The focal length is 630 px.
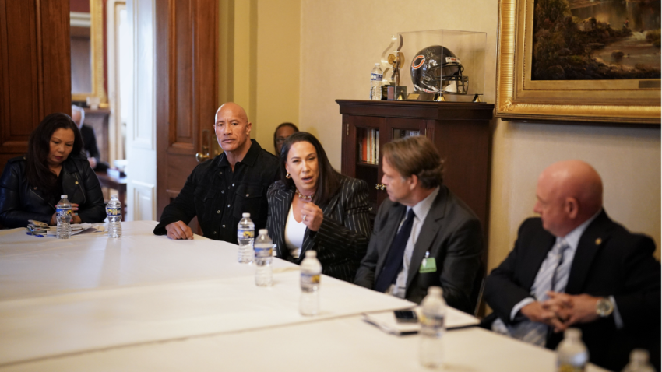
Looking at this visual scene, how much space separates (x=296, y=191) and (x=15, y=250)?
57.4 inches

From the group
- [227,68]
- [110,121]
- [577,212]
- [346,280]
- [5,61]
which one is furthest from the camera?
[110,121]

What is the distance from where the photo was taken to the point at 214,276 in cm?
264

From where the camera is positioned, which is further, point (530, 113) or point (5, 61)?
point (5, 61)

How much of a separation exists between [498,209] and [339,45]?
6.99 ft

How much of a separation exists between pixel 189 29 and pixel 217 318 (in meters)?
3.70

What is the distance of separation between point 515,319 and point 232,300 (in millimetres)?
1016

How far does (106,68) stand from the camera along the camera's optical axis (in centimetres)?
945

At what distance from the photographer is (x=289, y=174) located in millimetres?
3457

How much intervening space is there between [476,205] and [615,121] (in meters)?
1.02

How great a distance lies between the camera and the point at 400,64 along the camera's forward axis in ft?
14.4

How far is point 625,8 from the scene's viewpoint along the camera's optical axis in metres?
3.21

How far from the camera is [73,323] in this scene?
2037 mm

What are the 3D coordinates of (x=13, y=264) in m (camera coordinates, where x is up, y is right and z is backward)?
(-0.36, -1.44, -2.84)

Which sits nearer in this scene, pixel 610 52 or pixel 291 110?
pixel 610 52

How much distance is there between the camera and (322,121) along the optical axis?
564 cm

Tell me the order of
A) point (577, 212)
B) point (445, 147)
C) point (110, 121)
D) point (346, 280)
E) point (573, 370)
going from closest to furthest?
point (573, 370), point (577, 212), point (346, 280), point (445, 147), point (110, 121)

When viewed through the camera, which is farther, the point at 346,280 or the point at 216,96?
the point at 216,96

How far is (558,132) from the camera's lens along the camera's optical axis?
11.9ft

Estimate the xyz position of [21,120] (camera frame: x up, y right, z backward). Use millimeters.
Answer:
(503, -2365, -4781)

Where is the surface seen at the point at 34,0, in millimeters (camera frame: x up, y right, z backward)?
(1407, -2245, -4742)

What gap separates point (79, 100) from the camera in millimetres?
9375

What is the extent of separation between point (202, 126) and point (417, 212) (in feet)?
10.0
